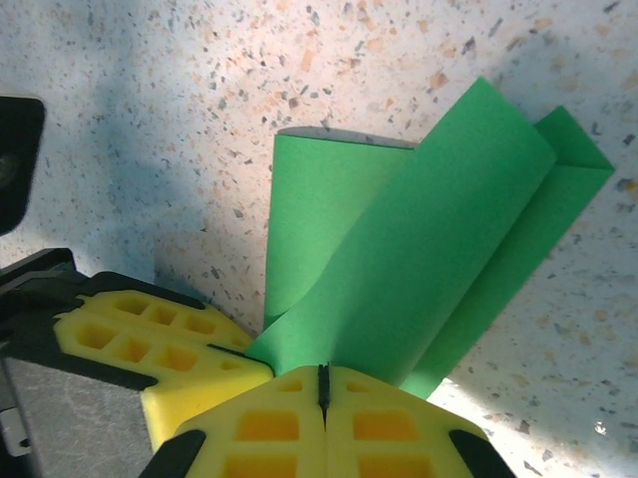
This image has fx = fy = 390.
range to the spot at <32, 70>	19.7 centimetres
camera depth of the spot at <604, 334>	7.6 centimetres
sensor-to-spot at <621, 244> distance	7.2 centimetres
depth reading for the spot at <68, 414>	9.6 centimetres
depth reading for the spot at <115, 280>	13.7 centimetres
